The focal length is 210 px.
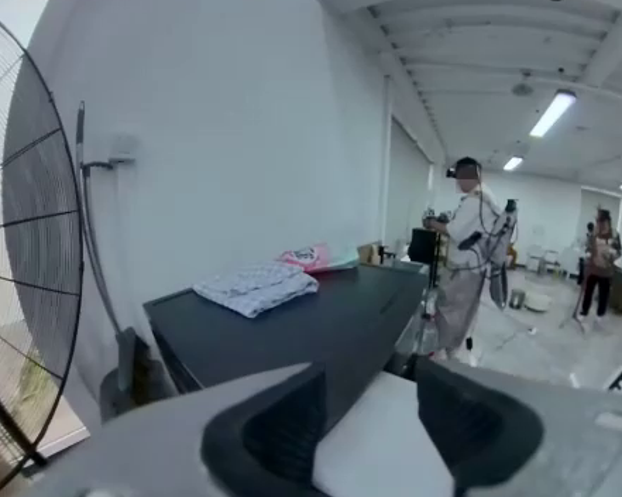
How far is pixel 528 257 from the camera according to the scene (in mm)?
3327

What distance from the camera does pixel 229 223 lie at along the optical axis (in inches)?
34.01

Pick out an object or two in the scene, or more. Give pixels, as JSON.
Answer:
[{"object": "white drawer", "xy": [382, 465]}]

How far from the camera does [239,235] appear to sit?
35.67 inches

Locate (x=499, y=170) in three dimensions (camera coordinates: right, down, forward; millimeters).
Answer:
(4578, -2074, 3819)

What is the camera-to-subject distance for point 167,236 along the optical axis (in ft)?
2.26

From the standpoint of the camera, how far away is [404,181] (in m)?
3.00

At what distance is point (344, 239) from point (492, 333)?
208.0cm

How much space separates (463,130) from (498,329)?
3366mm

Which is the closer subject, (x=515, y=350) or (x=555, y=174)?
(x=515, y=350)

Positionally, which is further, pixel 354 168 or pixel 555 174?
pixel 555 174

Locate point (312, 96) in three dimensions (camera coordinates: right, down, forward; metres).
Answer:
(-0.027, -0.846, 1.069)

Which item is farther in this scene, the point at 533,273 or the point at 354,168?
the point at 533,273

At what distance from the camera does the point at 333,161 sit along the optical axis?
4.329ft

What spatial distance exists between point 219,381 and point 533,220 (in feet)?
20.56

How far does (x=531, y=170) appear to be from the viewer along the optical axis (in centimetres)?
315.2

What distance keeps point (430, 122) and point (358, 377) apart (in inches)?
157.78

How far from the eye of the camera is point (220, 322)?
0.37 meters
